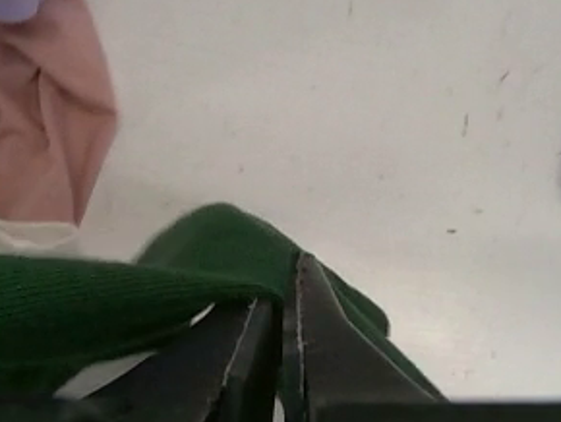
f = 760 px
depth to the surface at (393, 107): 461 mm
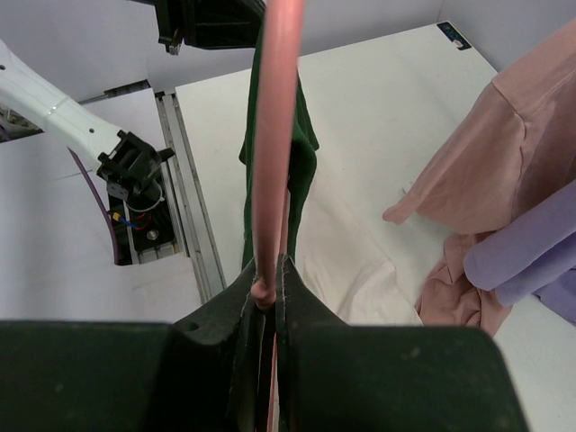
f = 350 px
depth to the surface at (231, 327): 73 mm
